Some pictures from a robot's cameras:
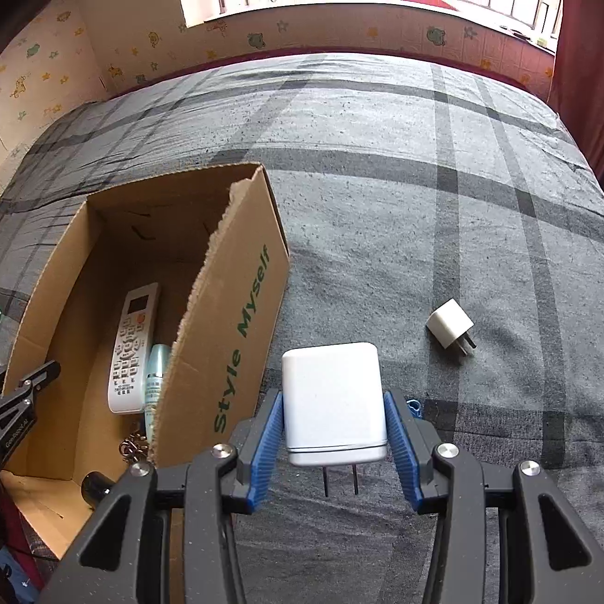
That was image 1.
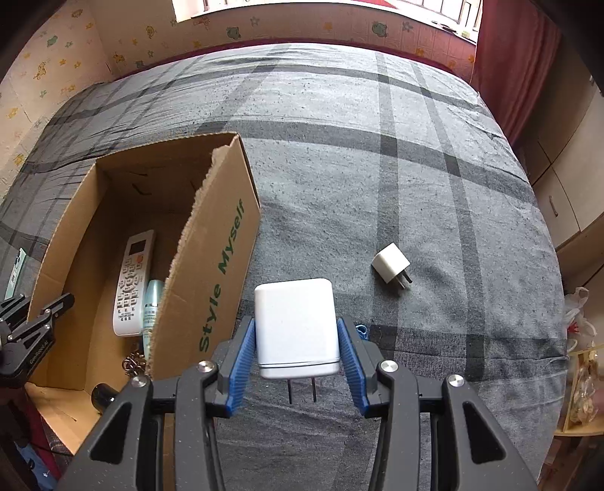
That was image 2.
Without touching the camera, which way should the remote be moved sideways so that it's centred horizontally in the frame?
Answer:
right
